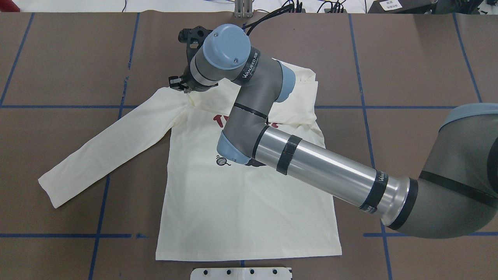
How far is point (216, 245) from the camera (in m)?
0.74
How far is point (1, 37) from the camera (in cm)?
98.1
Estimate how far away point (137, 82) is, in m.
0.93
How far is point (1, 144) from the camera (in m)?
0.84
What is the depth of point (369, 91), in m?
0.93
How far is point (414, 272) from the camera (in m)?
0.73
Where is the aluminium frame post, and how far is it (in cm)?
(243, 9), 99.3 cm
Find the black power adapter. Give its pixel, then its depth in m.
(379, 6), 1.125 m
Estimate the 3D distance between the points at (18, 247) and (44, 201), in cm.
12.8
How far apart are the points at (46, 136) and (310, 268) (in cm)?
88.8
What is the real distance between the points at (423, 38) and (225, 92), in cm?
77.6
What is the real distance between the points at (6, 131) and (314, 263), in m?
1.01
